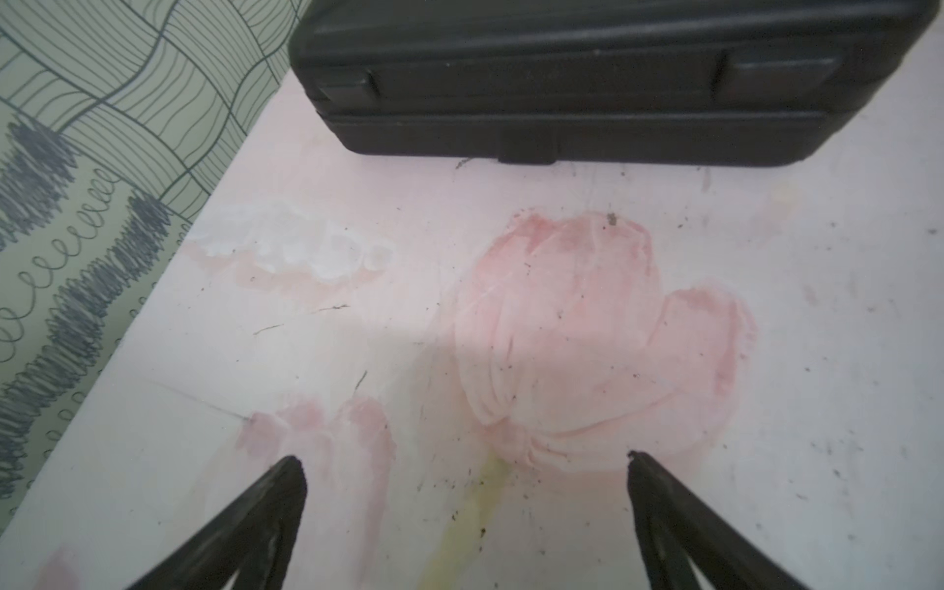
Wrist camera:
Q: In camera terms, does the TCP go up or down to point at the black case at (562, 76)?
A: up
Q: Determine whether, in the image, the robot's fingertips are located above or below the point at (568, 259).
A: below
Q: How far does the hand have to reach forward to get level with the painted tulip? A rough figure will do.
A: 50 millimetres
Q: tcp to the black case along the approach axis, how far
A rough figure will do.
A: 83 millimetres
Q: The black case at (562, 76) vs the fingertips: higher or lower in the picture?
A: higher
